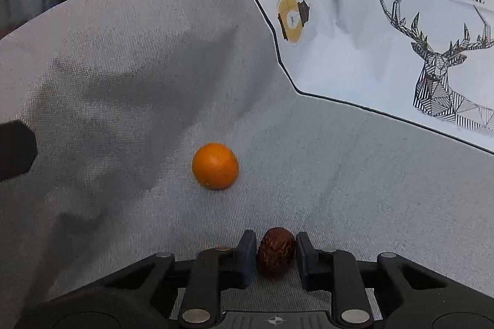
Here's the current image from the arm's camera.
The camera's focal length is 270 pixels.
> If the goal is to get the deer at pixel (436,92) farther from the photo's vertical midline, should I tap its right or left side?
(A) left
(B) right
(A)
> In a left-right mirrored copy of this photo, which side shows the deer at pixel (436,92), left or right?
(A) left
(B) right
(A)
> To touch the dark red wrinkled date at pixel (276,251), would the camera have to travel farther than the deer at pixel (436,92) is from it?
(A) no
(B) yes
(A)
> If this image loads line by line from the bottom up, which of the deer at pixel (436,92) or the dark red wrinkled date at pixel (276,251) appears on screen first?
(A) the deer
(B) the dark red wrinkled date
(B)
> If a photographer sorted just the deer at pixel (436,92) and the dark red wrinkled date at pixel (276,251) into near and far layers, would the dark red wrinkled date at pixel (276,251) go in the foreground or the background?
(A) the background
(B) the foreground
(B)
